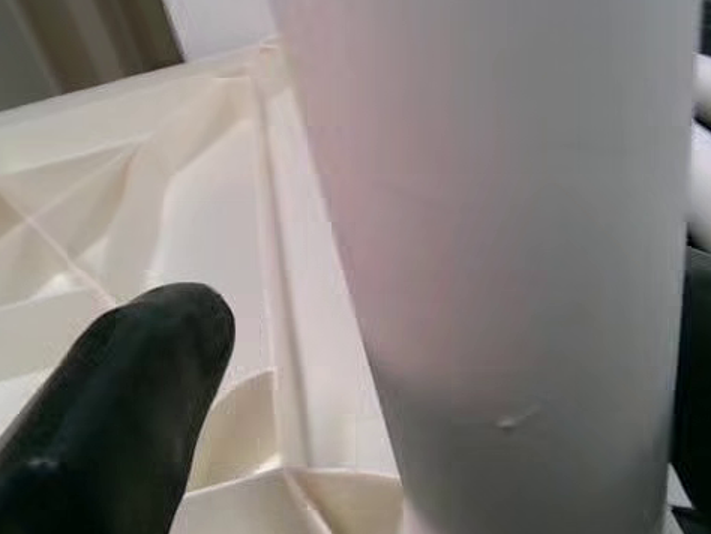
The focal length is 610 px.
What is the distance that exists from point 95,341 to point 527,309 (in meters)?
0.05

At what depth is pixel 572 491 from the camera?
6.8cm

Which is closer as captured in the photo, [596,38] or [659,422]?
[596,38]

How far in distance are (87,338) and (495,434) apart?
0.05 meters

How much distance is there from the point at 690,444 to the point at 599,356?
24 mm

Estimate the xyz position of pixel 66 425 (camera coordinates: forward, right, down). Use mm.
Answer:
(61, -29, 16)

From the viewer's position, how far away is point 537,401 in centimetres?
6.1

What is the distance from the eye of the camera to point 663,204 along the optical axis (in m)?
0.06

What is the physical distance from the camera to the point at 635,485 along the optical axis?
72 mm

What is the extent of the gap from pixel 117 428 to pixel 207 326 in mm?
27

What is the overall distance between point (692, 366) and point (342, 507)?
0.07 m

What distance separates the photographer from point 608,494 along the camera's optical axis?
0.230 feet

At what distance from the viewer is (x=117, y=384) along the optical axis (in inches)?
2.65

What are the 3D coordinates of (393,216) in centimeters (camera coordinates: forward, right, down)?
(5.4, 0.3, -0.5)

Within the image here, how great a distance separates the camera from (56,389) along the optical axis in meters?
0.07

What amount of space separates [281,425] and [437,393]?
7.1 cm

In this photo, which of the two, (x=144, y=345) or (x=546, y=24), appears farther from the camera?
(x=144, y=345)

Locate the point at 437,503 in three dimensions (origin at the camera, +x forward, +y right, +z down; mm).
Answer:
(75, 10, 29)

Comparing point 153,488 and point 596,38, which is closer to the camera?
point 596,38

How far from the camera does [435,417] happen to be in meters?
0.07

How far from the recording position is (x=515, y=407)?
6.1 cm
